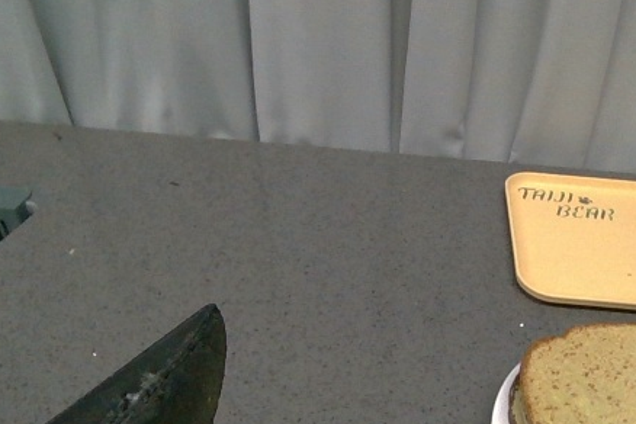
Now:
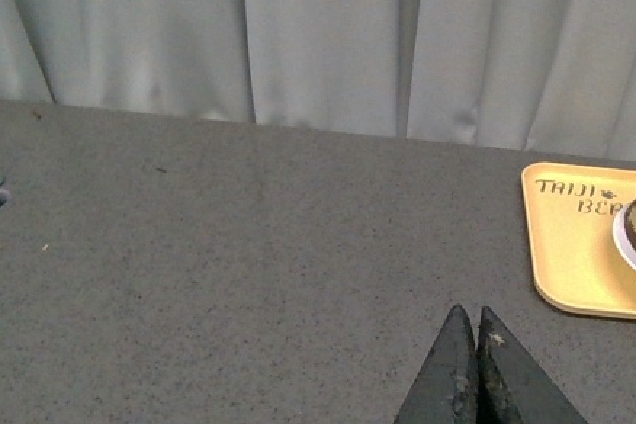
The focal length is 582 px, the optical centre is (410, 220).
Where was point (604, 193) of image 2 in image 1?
[581, 199]
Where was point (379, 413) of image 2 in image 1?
[376, 388]
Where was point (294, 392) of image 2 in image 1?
[300, 372]
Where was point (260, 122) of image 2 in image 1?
[264, 140]
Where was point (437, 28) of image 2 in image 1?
[426, 51]
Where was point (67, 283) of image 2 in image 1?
[93, 283]
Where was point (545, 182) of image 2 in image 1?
[527, 190]
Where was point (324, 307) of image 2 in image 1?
[326, 300]
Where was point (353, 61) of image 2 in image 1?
[350, 83]
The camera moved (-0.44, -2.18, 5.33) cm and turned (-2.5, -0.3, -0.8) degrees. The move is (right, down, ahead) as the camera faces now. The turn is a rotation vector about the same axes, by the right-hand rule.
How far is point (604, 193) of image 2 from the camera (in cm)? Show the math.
Match in image 1: (581, 199)
Lens distortion: small
With the camera's turn undone = (581, 199) rotated by (2.5, 0.3, 0.8) degrees = (585, 176)
Disparity in x = 585 − 604 = -19 px
Pixels from centre = 585 − 410 = 175 px
Depth = (focal length × move right − pixels from centre × move ahead) / disparity = (582 × (-0.44) − 175 × 5.33) / (-19) = (-256.08 − 932.75) / (-19) = -1188.83 / (-19) = 62.6 cm
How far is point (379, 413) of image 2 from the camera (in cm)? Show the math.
Match in image 1: (376, 388)
Lens distortion: small
With the camera's turn undone = (376, 388) rotated by (2.5, 0.3, 0.8) degrees = (377, 360)
Disparity in y = 360 − 413 = -53 px
Pixels from centre = 360 − 220 = 140 px
Depth = (focal length × move down − pixels from centre × move ahead) / disparity = (582 × (-2.18) − 140 × 5.33) / (-53) = (-1268.76 − 746.2) / (-53) = -2014.96 / (-53) = 38.0 cm
